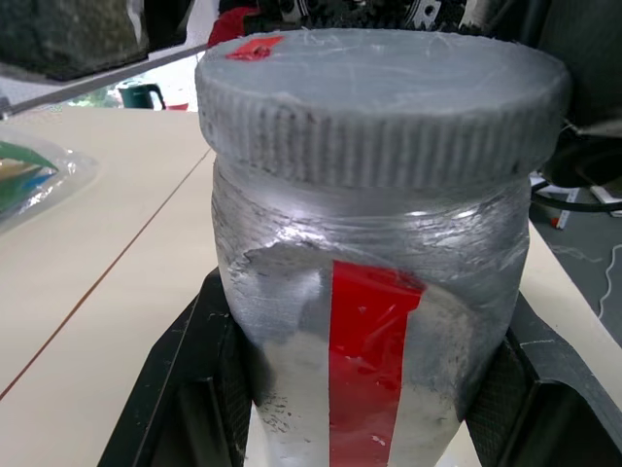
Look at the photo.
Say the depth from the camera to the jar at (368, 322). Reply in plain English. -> The distance between the camera and the jar at (368, 322) comes out to 0.055 meters.
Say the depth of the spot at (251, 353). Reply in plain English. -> The distance between the camera and the spot at (251, 353) comes out to 0.067 meters.
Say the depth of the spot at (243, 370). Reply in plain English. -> The distance between the camera and the spot at (243, 370) comes out to 0.070 meters.
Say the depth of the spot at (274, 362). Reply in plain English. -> The distance between the camera and the spot at (274, 362) comes out to 0.064 meters.
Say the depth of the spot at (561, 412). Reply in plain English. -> The distance between the camera and the spot at (561, 412) comes out to 0.057 meters.
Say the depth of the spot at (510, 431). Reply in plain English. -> The distance between the camera and the spot at (510, 431) comes out to 0.061 meters.
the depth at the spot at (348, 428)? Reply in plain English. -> The spot at (348, 428) has a depth from the camera of 0.068 meters.
